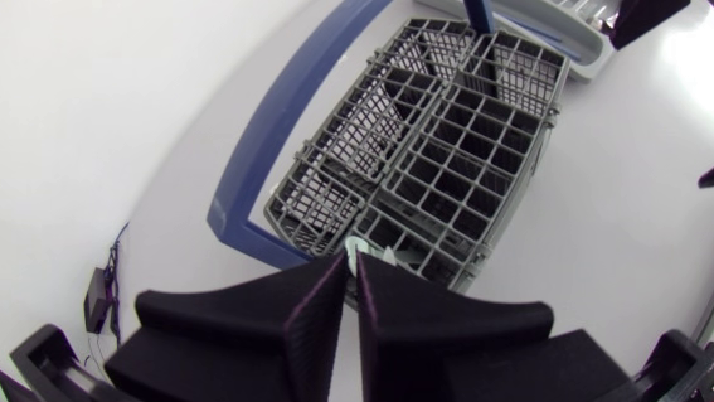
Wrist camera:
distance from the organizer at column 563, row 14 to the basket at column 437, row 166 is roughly 30.4 centimeters
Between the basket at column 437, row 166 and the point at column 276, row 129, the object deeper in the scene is the basket at column 437, row 166.
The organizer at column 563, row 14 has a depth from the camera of 22.9 centimeters.
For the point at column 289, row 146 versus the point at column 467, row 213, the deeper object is the point at column 289, row 146.
